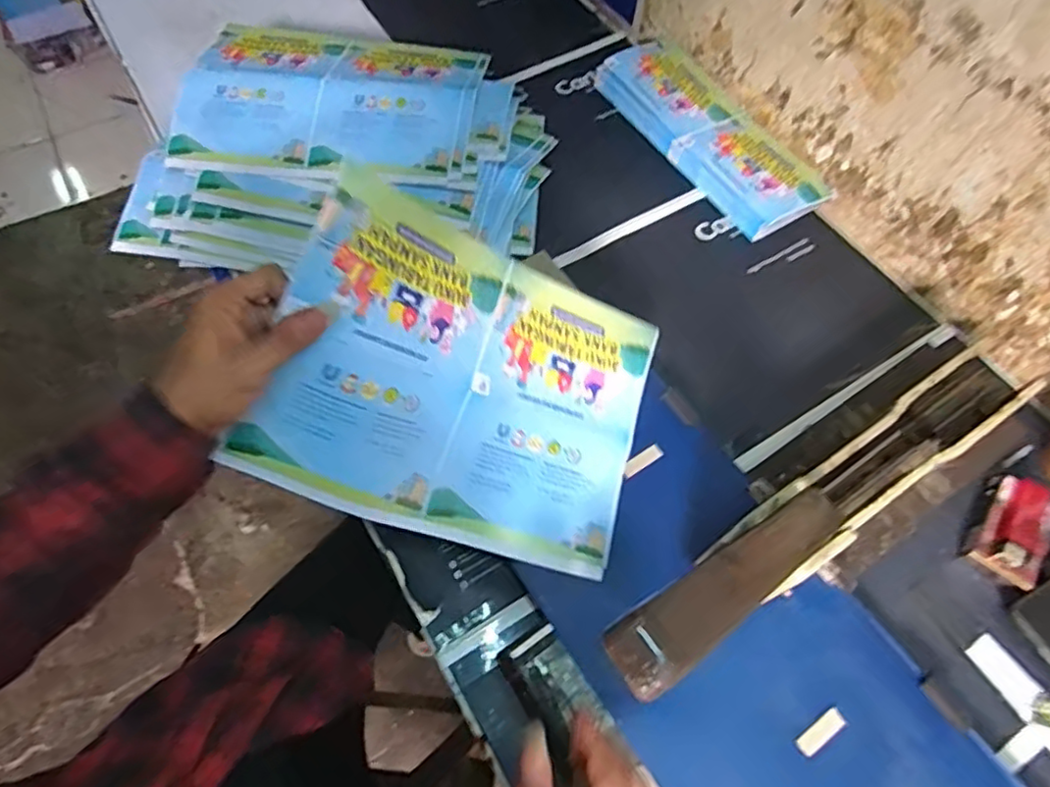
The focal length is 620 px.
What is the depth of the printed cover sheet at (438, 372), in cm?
46.0
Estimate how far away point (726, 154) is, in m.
0.72
